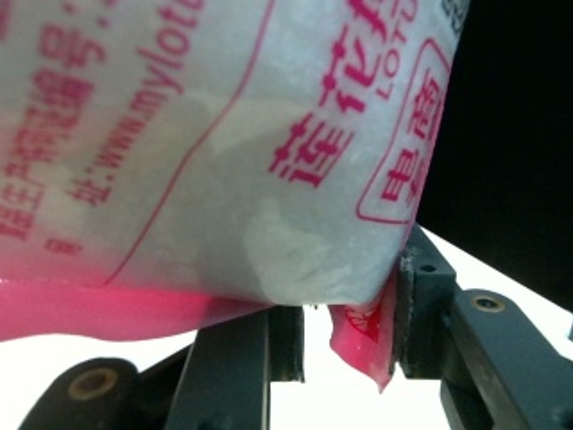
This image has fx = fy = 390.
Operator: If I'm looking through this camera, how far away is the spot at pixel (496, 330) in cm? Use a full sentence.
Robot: The camera's distance to the spot at pixel (496, 330) comes out to 6.1 cm.
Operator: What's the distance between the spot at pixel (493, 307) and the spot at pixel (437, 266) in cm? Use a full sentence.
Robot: Measured in 3D, the distance from the spot at pixel (493, 307) to the spot at pixel (437, 266) is 1.2 cm.
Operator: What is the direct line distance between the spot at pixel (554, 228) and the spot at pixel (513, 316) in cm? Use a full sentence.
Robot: The distance of the spot at pixel (554, 228) from the spot at pixel (513, 316) is about 26.7 cm.
